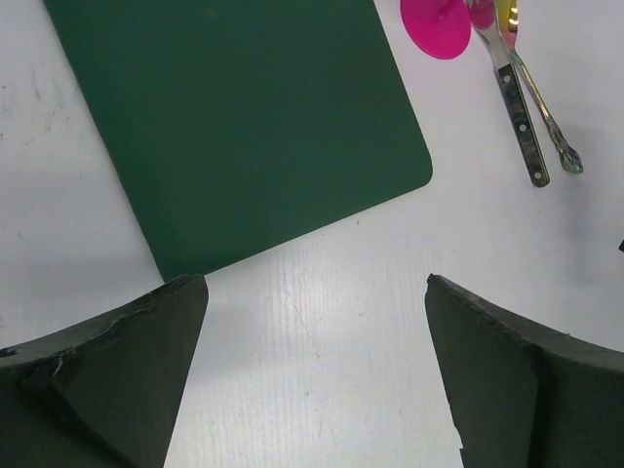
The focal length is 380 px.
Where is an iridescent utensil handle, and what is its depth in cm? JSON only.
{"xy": [570, 160], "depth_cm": 37.5}
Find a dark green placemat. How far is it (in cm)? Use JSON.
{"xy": [256, 122], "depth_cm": 25.4}
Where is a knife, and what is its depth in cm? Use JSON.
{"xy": [538, 175], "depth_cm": 35.0}
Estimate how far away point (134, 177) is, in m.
0.22
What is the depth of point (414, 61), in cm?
31.5
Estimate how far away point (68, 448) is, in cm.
7.1
